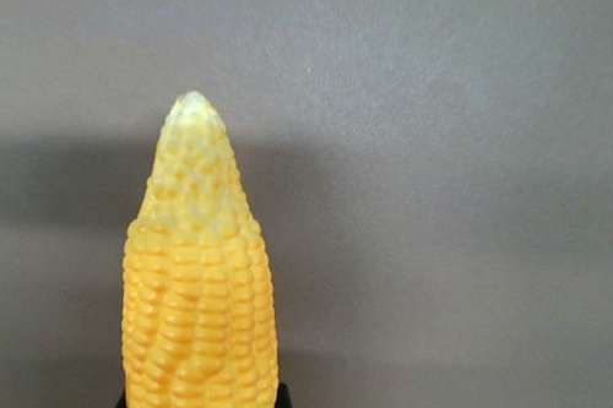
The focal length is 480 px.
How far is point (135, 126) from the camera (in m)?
0.162
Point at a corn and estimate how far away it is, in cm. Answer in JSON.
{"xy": [201, 370], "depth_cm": 12.1}
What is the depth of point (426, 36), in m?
0.152
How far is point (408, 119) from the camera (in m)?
0.158
